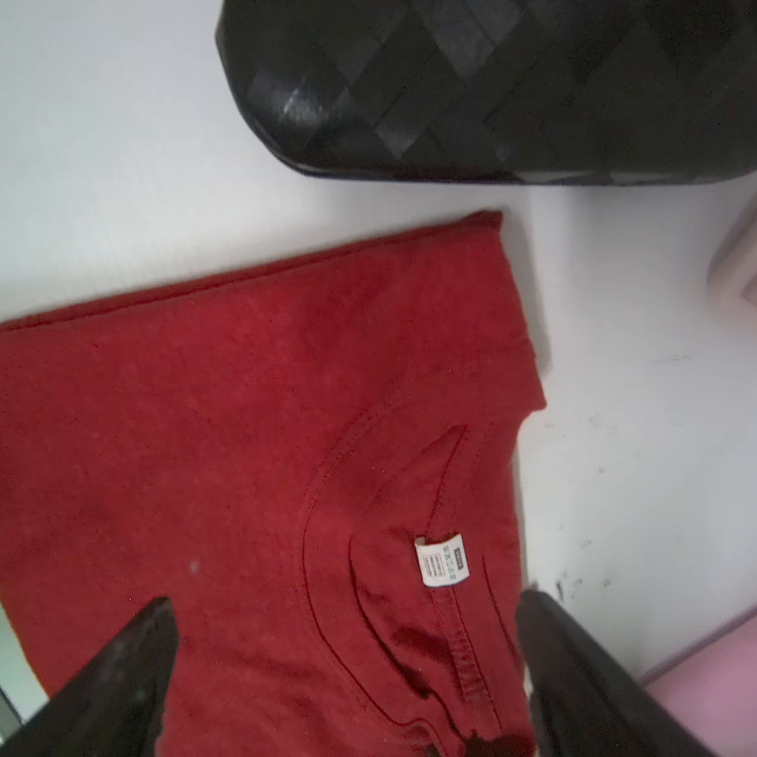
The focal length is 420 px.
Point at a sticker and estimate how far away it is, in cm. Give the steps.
Position in the image: (443, 558)
Edge pixels: (419, 565), (465, 556)
Span in pixels = √((465 - 419)² + (565 - 556)²) = 47 px
Real span ≈ 2.0 cm
Distance from the camera = focal length · real span / span in pixels = 420 · 2.0 / 47 = 17.9 cm
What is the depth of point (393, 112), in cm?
11.3
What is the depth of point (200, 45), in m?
0.129
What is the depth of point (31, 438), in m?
0.161
